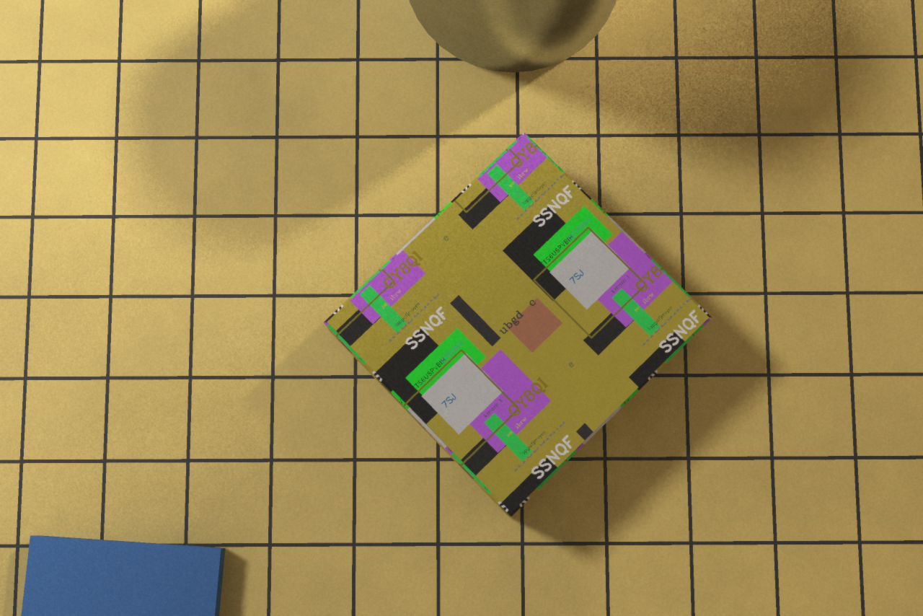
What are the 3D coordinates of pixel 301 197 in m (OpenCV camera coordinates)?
(-0.052, -0.036, 0.448)

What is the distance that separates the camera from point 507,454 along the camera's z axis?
1.338 feet

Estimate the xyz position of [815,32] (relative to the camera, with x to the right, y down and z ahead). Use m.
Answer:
(0.118, -0.092, 0.456)

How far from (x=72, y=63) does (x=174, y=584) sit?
6.88 inches

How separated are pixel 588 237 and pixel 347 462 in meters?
0.104

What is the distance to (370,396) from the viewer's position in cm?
43.8

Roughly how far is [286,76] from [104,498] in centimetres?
14.9

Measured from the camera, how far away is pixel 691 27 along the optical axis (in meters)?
0.456

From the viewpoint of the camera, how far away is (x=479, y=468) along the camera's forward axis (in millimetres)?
407

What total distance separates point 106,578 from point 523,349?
0.480 ft

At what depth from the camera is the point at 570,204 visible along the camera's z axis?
0.420 metres

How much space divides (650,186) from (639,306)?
0.052m

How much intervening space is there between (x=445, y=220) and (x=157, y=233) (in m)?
0.098

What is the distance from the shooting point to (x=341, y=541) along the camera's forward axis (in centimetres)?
43.1

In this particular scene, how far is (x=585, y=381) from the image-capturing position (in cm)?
41.1

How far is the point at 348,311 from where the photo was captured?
1.361 ft

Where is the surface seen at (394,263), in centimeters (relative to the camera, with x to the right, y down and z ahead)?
(-2.1, -1.4, 41.7)

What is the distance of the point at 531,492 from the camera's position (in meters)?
0.406
